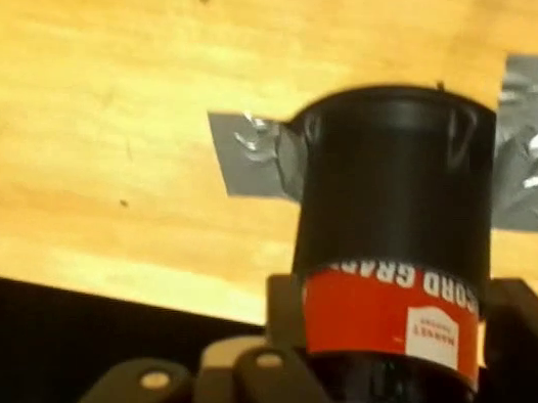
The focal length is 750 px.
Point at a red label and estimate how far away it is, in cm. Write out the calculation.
Position in the image: (382, 305)
Edge pixels: (386, 352), (403, 264)
Apparent size = √((403 − 386)² + (352 − 264)²) = 90 px
Real size ≈ 3.3 cm
Depth = focal length × real size / apparent size = 750 × 3.3 / 90 = 27.5 cm
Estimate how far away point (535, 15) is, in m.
0.246
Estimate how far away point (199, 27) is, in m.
0.275
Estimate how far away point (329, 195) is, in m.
0.289
